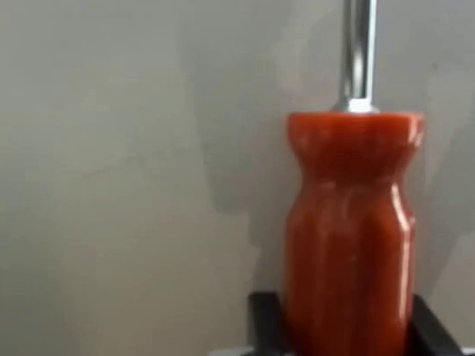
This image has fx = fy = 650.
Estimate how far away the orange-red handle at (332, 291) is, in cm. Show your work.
Physical span ≈ 2.8 cm
Edges: (283, 290), (411, 293)
Apparent span = √((411 − 283)² + (293 − 290)²) = 128 px
Depth = focal length × physical span ÷ apparent span = 650 × 2.8 ÷ 128 = 14.2 cm
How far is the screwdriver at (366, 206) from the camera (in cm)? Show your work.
Physical span ≈ 2.5 cm
Edges: (292, 205), (409, 207)
Apparent span = √((409 − 292)² + (207 − 205)²) = 117 px
Depth = focal length × physical span ÷ apparent span = 650 × 2.5 ÷ 117 = 13.9 cm
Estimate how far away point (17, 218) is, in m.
0.159
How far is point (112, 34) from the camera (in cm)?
14.8
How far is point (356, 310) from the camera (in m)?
0.141
